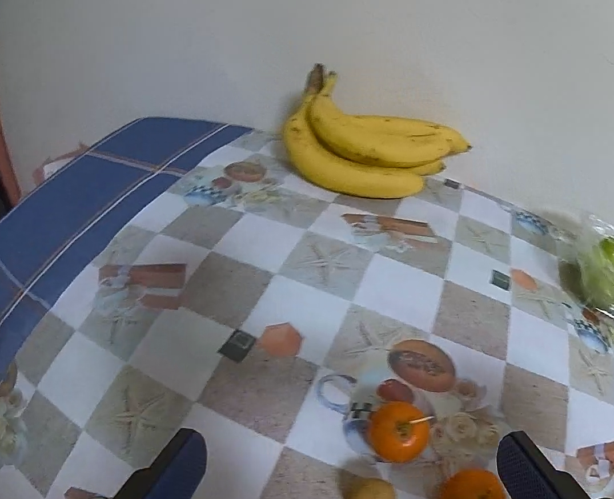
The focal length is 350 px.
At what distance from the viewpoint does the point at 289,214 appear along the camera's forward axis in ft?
1.157

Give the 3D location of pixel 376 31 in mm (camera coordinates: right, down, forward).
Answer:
(74, -278, 373)

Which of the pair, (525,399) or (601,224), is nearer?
(525,399)

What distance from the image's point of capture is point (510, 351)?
0.240m

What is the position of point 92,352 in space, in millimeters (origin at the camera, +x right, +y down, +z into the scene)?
(-172, 70, 231)

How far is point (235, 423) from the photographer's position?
0.652 feet

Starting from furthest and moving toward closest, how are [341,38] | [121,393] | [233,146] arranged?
[233,146] → [341,38] → [121,393]

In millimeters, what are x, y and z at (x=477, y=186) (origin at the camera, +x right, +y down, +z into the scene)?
(221, -93, 425)

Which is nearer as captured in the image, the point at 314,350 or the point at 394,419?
the point at 394,419

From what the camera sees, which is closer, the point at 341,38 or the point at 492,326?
the point at 492,326

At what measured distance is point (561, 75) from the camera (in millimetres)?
295

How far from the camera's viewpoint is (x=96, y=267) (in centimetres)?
29.7

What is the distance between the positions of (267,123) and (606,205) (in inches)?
19.22

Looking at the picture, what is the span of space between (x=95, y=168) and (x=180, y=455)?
1.619 feet

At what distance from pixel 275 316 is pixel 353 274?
7.7cm

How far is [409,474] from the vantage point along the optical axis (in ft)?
0.573

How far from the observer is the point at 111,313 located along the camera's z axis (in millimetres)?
259

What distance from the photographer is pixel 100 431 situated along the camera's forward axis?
18.7 centimetres

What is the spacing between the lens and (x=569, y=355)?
0.236 metres

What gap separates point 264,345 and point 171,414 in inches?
3.24

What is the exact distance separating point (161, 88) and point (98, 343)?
18.89 inches

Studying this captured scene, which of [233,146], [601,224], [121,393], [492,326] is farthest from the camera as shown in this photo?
[233,146]

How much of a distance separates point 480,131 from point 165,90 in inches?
19.64
